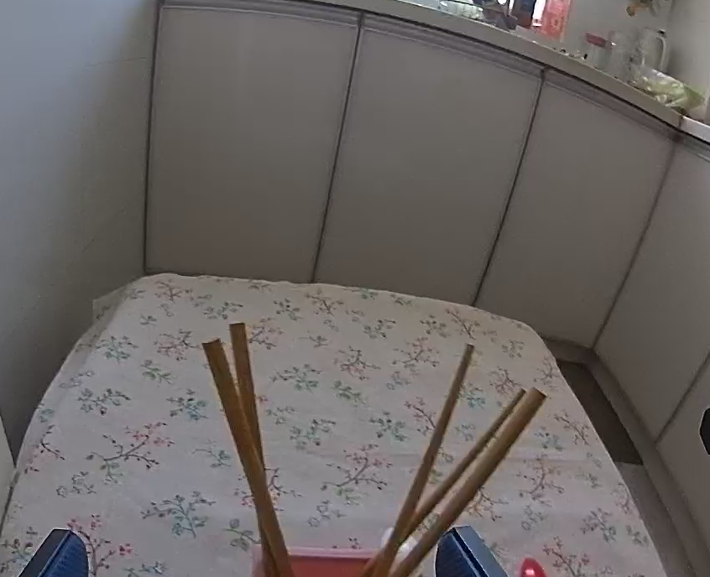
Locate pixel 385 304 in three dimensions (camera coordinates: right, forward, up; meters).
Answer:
(0.042, 0.708, -0.021)

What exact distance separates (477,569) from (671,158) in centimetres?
133.9

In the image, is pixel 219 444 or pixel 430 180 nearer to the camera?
pixel 219 444

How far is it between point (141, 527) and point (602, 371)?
1.307 metres

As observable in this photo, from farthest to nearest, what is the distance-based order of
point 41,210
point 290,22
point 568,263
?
point 568,263, point 290,22, point 41,210

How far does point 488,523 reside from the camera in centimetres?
41.6

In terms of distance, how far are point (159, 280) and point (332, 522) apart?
409 millimetres

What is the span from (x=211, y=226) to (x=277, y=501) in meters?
0.842

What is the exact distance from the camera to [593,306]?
128.8 centimetres

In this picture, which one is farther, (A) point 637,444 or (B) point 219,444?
(A) point 637,444

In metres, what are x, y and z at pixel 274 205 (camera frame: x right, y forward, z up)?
(-0.169, 1.113, 0.184)

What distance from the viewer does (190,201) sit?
3.582 ft

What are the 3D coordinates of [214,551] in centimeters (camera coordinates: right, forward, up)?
(-9.7, 32.5, -18.6)

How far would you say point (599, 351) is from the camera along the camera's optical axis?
4.347ft

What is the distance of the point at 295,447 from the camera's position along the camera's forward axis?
1.473ft

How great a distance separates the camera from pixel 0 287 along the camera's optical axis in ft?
1.601

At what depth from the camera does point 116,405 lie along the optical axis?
1.398 ft

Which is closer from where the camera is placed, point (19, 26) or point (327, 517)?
point (327, 517)

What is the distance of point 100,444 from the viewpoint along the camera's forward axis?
38.1 centimetres

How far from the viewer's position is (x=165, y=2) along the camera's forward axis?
0.886 m

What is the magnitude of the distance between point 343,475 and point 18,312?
0.439 meters

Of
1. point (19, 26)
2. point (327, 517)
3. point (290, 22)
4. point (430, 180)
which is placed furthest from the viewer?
point (430, 180)

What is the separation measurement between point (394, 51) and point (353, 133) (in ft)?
0.651
